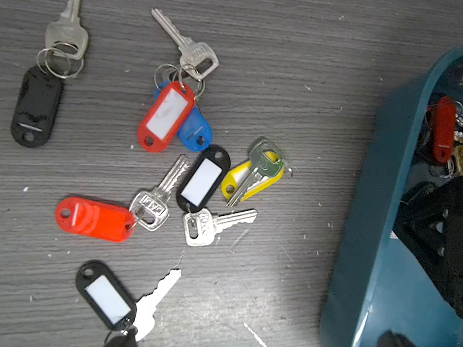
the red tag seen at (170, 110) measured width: 0.8 in.
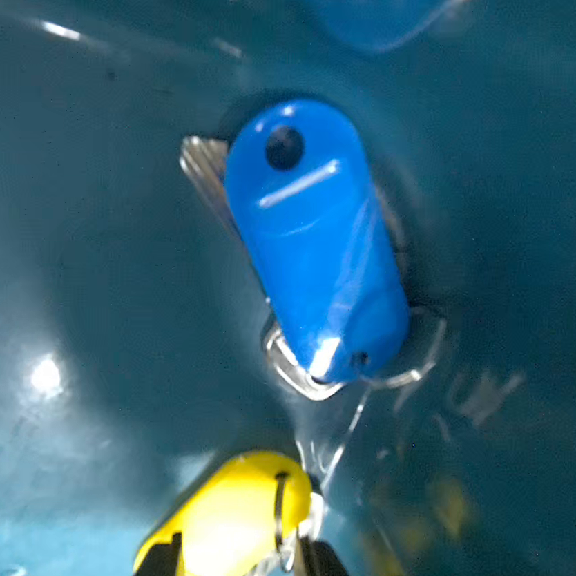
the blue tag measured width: 0.9 in.
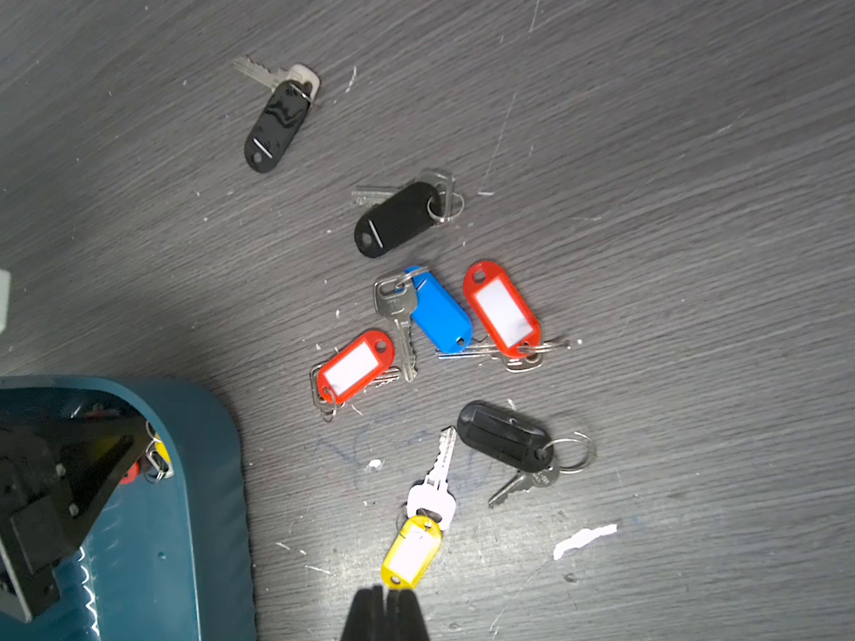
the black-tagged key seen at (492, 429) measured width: 0.9 in.
